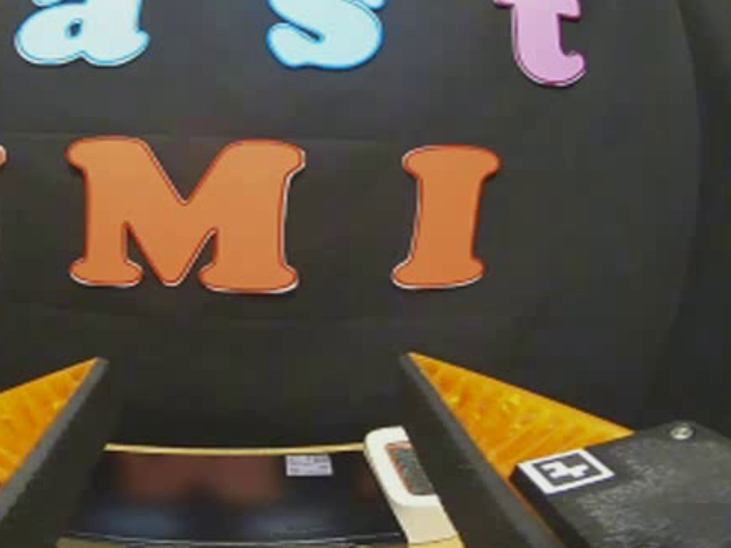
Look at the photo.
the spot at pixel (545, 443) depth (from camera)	11.2 cm
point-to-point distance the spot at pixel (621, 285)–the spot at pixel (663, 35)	62.5 cm
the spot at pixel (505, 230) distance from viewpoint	95.7 cm
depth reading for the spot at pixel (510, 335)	101.2 cm
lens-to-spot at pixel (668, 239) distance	106.3 cm
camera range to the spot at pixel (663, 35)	97.3 cm
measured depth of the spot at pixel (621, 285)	105.0 cm
